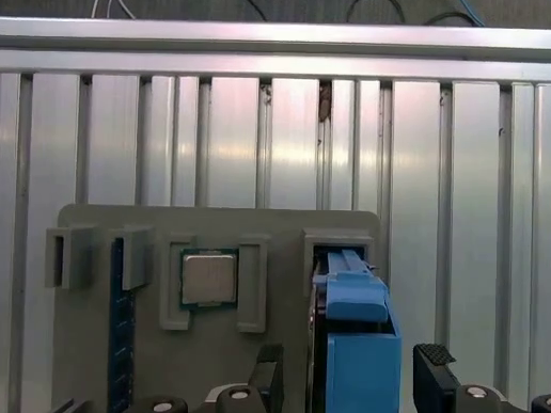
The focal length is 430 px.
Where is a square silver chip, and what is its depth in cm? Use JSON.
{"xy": [209, 272], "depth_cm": 25.8}
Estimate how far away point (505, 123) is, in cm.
28.5
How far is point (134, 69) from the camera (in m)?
0.281
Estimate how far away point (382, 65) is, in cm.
28.0
